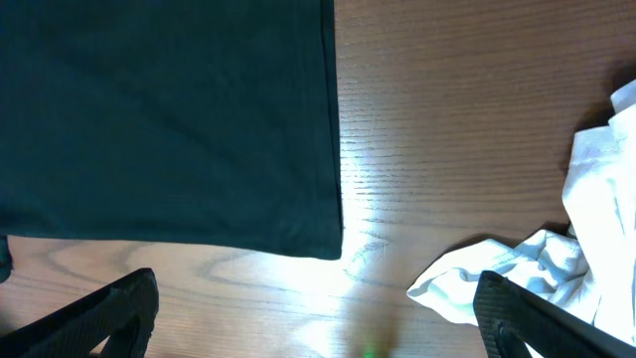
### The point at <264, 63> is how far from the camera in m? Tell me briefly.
0.220 m, roughly.

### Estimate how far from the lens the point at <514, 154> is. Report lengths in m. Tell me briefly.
Estimated at 0.217 m.

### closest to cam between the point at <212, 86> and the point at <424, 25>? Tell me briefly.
Should be the point at <424, 25>.

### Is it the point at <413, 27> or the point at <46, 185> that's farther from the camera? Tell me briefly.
It's the point at <46, 185>.

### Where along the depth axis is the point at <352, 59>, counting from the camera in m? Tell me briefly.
Close to 0.209 m.

